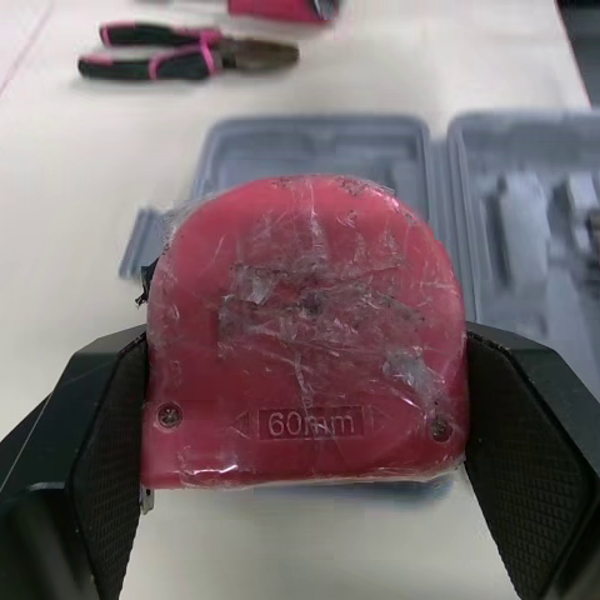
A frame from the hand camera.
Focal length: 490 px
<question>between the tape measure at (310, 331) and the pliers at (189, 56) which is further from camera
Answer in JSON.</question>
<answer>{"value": "pliers"}</answer>
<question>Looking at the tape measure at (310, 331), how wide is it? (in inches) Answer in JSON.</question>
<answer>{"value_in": 2.2}</answer>
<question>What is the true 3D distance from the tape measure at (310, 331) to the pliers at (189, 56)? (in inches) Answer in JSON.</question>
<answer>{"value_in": 11.9}</answer>
